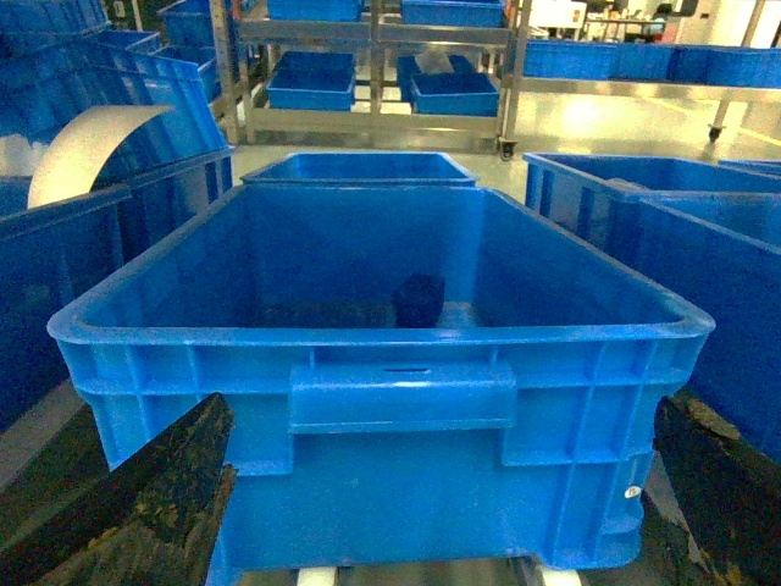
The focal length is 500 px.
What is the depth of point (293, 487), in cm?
25.3
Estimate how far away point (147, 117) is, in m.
0.56
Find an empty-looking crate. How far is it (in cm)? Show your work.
Position in the image: (489, 432)
Endpoints: (80, 391), (693, 364)
Apparent size = √((693 - 80)² + (391 - 364)²) = 614 px
Physical size ≈ 29.2 cm
Distance = focal length × physical size / apparent size = 500 × 29.2 / 614 = 23.8 cm
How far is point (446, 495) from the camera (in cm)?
26.5
